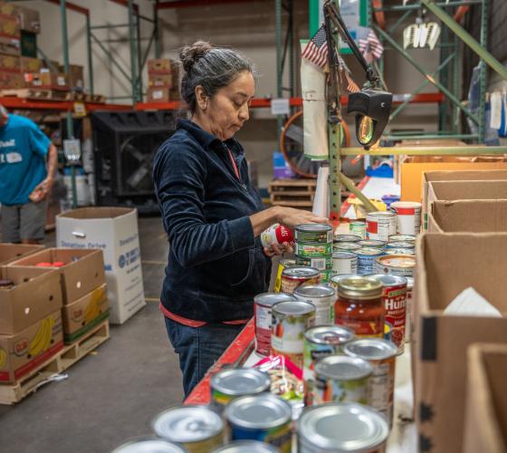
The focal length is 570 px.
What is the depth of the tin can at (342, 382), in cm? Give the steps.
Edge pixels: (313, 380), (372, 380)
Actual size ≈ 9.0 cm
Size in pixels = 372 - 313 = 59 px
Depth = focal length × actual size / size in pixels = 570 × 9.0 / 59 = 86.9 cm
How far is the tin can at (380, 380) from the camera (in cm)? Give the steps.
Edge pixels: (348, 343), (391, 428)
Actual size ≈ 16.2 cm
Size in pixels = √((391 - 348)² + (428 - 343)²) = 95 px
Depth = focal length × actual size / size in pixels = 570 × 16.2 / 95 = 97.2 cm
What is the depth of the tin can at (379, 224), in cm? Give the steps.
Edge pixels: (365, 224), (396, 224)
Actual size ≈ 11.3 cm
Size in pixels = 396 - 365 = 31 px
Depth = focal length × actual size / size in pixels = 570 × 11.3 / 31 = 207.8 cm
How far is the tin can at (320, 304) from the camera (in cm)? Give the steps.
Edge pixels: (315, 284), (315, 325)
Actual size ≈ 9.1 cm
Size in pixels = 325 - 284 = 41 px
Depth = focal length × actual size / size in pixels = 570 × 9.1 / 41 = 126.5 cm
